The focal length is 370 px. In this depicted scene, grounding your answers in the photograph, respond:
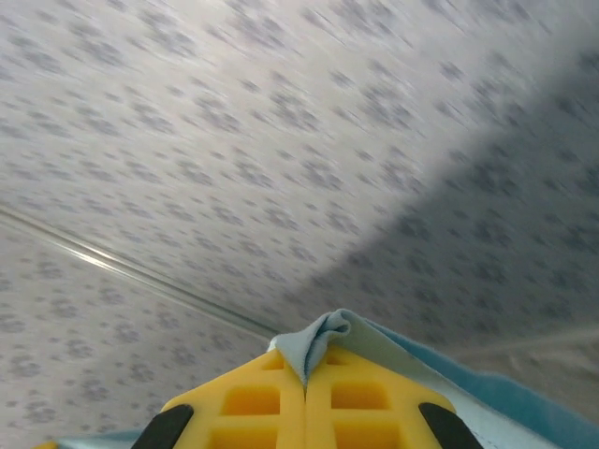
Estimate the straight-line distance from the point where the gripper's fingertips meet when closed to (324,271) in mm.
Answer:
503

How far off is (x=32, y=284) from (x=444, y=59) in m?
0.82

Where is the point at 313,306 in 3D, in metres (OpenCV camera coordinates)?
(0.024, 0.161, 0.721)

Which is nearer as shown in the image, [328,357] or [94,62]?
[328,357]

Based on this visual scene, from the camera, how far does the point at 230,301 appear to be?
826 mm

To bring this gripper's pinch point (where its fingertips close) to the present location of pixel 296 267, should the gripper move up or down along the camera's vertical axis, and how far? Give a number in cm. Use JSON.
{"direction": "down", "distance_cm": 3.4}

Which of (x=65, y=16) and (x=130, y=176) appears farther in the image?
(x=130, y=176)

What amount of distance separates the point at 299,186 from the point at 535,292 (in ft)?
1.12

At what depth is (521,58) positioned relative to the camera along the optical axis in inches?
10.04

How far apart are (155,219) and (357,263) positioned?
33.6 centimetres

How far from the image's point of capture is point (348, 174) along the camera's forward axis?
39.7 centimetres

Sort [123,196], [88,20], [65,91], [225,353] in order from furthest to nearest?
[225,353] > [123,196] > [65,91] > [88,20]

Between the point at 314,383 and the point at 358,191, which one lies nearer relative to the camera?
the point at 314,383

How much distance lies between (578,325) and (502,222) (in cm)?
24.2

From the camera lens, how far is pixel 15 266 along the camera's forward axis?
2.361ft

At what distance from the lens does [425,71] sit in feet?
0.93

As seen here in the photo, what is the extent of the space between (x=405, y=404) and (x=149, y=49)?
1.219 feet

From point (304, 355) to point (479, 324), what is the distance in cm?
60.3

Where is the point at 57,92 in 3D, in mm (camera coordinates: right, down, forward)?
(-282, -154, 419)

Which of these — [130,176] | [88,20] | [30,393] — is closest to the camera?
[88,20]

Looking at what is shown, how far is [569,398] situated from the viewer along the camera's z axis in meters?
0.47

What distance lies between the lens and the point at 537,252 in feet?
1.35

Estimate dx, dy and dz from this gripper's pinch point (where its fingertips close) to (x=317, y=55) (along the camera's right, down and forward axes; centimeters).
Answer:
(1.3, -17.3, 20.3)

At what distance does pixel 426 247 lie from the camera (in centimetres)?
46.4

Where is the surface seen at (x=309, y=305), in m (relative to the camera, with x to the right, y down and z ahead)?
(0.017, 0.159, 0.723)

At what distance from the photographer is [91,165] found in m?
0.53

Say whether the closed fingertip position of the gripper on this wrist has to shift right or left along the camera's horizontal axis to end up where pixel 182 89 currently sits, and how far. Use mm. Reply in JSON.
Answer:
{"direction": "left", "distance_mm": 120}
